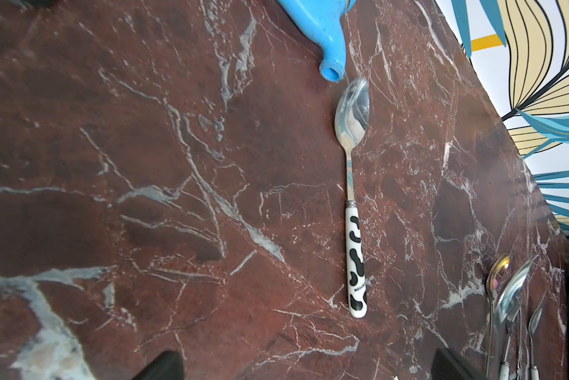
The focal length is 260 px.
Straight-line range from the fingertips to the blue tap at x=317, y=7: 21 cm.
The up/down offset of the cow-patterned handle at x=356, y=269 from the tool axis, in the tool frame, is 5 cm down.
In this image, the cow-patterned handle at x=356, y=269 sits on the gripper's right.
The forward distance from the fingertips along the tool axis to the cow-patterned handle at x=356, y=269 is 11 cm.
